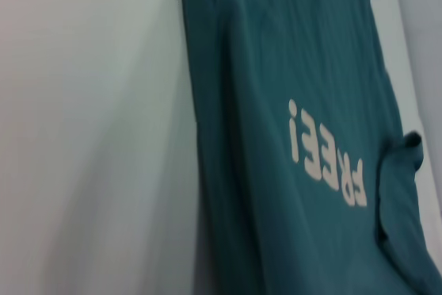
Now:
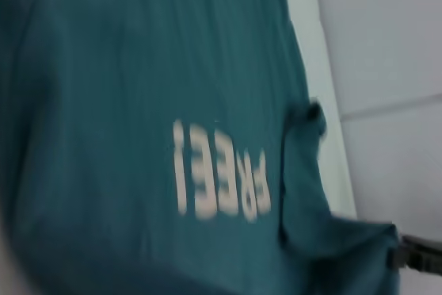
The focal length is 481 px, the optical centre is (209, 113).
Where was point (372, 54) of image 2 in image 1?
out of view
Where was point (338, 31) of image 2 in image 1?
[437, 125]
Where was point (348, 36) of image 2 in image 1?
out of view
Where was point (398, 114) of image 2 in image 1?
out of view
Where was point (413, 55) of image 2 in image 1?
out of view
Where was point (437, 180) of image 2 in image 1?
out of view
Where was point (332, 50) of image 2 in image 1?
[431, 143]
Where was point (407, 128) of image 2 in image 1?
out of view
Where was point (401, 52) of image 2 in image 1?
out of view
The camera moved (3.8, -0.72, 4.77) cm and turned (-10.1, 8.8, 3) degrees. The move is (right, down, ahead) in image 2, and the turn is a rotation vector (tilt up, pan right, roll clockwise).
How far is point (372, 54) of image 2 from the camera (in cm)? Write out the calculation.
Same point in image 1: out of view, so can't triangulate
Depth by eye: about 89.2 cm
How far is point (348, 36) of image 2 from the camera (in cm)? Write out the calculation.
Same point in image 1: out of view, so can't triangulate
Depth by eye: about 91.9 cm
